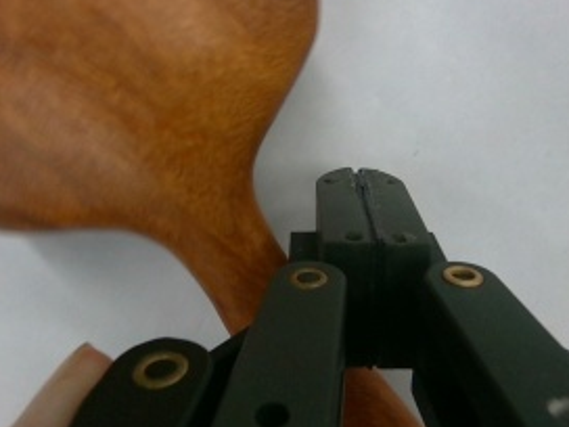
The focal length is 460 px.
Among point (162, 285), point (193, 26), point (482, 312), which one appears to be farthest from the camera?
point (162, 285)

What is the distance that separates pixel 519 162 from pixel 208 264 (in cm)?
8.0

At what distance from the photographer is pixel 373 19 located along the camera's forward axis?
0.112 m

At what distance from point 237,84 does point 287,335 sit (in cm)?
5.6

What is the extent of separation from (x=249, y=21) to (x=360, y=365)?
72mm

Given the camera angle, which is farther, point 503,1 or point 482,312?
point 503,1

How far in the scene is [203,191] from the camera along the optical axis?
0.096 metres

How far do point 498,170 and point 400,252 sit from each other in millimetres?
51

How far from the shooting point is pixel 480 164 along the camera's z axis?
11.1 centimetres

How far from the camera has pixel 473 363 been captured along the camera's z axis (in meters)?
0.056

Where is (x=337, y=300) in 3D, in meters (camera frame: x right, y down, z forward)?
(0.008, 0.013, 0.069)

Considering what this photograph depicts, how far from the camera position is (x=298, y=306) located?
0.068 m

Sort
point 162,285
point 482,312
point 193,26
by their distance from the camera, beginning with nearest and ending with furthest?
point 482,312 < point 193,26 < point 162,285

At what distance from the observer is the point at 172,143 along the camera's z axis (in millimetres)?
96

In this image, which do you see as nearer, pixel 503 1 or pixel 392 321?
pixel 392 321

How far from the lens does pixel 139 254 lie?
4.62 inches

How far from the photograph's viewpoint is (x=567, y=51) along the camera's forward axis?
4.30 inches

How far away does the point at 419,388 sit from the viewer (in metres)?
0.079

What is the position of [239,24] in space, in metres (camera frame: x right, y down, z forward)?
(-0.009, -0.039, 0.095)

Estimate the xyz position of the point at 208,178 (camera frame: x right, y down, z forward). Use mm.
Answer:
(-16, -7, 96)

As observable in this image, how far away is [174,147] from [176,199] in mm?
11
